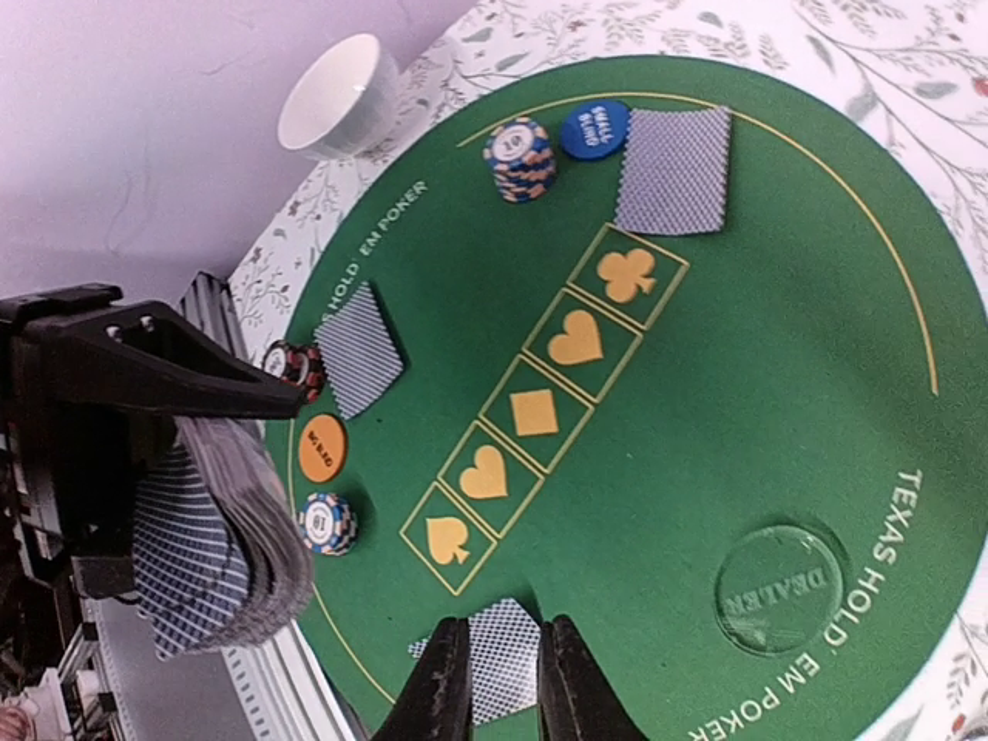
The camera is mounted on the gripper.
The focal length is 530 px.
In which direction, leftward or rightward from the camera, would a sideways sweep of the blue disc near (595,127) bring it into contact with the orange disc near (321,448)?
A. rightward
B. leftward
B. leftward
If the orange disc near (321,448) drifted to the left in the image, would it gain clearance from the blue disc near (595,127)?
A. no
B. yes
B. yes
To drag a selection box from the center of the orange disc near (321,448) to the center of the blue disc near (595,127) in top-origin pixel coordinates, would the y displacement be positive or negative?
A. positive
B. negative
B. negative
